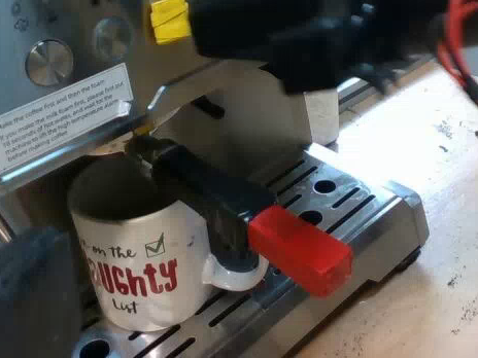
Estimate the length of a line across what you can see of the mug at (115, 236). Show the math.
Physical size: about 11.3 cm
Edges: (68, 201), (204, 302)
Size in the image = sqrt((204 - 68)^2 + (302 - 201)^2) = 169 px
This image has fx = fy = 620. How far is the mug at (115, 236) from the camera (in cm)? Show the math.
Depth = focal length * physical size / size in the image = 620 * 11.3 / 169 = 41.5 cm
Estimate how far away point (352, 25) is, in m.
0.23
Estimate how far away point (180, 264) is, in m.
0.39
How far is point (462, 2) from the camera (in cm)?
21.9
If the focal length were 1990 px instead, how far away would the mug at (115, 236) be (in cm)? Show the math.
Depth = focal length * physical size / size in the image = 1990 * 11.3 / 169 = 133.1 cm
